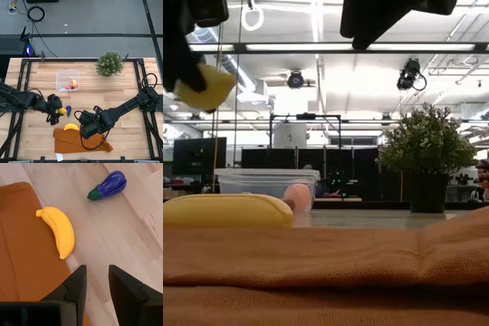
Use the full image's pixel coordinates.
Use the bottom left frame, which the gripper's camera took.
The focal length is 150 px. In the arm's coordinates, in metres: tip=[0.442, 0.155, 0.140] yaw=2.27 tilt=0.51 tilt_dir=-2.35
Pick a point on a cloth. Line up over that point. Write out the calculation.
Cloth: at (9, 249)
Spot straight below the gripper: (96, 268)
Offset right in the image ≈ -0.157 m
Offset up in the image ≈ 0.034 m
Image right, in the arm's axes = (cos(yaw), sin(yaw)) = (cos(2.27), sin(2.27)) = (-0.644, 0.765)
Image up, in the arm's axes = (-sin(yaw), cos(yaw)) = (-0.765, -0.644)
Move = offset right × image right + offset up × image up = -0.157 × (-0.644, 0.765) + 0.034 × (-0.765, -0.644) = (0.075, -0.142) m
Target = tip + move = (0.442, 0.155) + (0.075, -0.142) = (0.517, 0.013) m
Distance to move = √(0.075² + (-0.142)²) = 0.161 m
Lined up before moving (within 0.02 m)? 0.161 ≥ 0.02, so no
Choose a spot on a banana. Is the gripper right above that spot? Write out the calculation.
Banana: at (58, 231)
Spot straight below the gripper: (96, 268)
Offset right in the image ≈ -0.063 m
Offset up in the image ≈ 0.061 m
Image right, in the arm's axes = (cos(yaw), sin(yaw)) = (cos(2.27), sin(2.27)) = (-0.644, 0.765)
Image up, in the arm's axes = (-sin(yaw), cos(yaw)) = (-0.765, -0.644)
Move = offset right × image right + offset up × image up = -0.063 × (-0.644, 0.765) + 0.061 × (-0.765, -0.644) = (-0.006, -0.087) m
Target = tip + move = (0.442, 0.155) + (-0.006, -0.087) = (0.436, 0.068) m
Distance to move = √((-0.006)² + (-0.087)²) = 0.087 m
Lined up (within 0.02 m)? 0.087 ≥ 0.02, so no
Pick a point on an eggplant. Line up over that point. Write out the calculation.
Eggplant: at (108, 185)
Spot straight below the gripper: (96, 268)
Offset right in the image ≈ 0.022 m
Offset up in the image ≈ 0.142 m
Image right, in the arm's axes = (cos(yaw), sin(yaw)) = (cos(2.27), sin(2.27)) = (-0.644, 0.765)
Image up, in the arm's axes = (-sin(yaw), cos(yaw)) = (-0.765, -0.644)
Move = offset right × image right + offset up × image up = 0.022 × (-0.644, 0.765) + 0.142 × (-0.765, -0.644) = (-0.123, -0.075) m
Target = tip + move = (0.442, 0.155) + (-0.123, -0.075) = (0.319, 0.080) m
Distance to move = √((-0.123)² + (-0.075)²) = 0.144 m
Lined up before moving (within 0.02 m)? 0.144 ≥ 0.02, so no
